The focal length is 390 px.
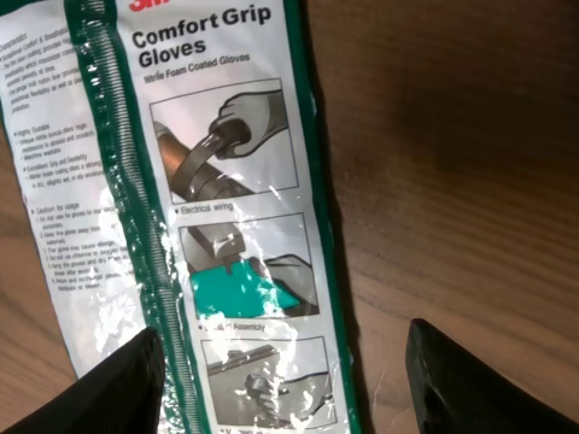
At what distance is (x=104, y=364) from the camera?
73mm

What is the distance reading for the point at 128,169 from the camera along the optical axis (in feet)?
0.49

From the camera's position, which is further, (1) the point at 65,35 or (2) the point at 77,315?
(2) the point at 77,315

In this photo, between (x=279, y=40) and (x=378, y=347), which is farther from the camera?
(x=378, y=347)

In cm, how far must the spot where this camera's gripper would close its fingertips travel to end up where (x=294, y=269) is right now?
5.0

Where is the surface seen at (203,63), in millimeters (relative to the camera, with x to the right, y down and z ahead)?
(-30, -53, 133)

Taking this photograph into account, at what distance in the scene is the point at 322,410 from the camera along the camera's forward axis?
0.15 m

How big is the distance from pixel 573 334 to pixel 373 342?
0.07m

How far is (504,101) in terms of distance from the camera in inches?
5.18

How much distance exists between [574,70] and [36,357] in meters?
0.27

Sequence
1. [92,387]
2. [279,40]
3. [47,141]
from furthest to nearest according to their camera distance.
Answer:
1. [47,141]
2. [279,40]
3. [92,387]

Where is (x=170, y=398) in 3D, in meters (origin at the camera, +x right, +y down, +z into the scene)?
(-0.051, 0.078, 0.167)

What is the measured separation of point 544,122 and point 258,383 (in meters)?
0.14

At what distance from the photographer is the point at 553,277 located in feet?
0.46

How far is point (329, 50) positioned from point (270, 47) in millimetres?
22

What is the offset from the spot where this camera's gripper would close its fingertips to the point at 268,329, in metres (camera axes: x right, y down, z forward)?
(-0.005, 0.009, 0.054)

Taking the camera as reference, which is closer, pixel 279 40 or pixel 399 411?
pixel 279 40

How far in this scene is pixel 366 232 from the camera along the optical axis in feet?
0.49

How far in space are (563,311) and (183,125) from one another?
0.497 feet

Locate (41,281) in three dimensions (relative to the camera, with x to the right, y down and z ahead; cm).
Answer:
(-12.3, 3.2, 18.9)

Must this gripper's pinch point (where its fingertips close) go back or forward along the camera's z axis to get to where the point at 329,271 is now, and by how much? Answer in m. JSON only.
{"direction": "forward", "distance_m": 0.049}

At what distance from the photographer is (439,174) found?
14.0 cm

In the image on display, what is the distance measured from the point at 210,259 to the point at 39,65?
0.10m

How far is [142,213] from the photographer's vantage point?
152mm

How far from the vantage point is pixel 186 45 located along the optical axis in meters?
0.13

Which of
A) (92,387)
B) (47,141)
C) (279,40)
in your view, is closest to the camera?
(92,387)

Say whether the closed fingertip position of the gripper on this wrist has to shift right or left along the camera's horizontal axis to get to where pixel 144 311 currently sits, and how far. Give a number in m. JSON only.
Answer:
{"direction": "left", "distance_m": 0.058}
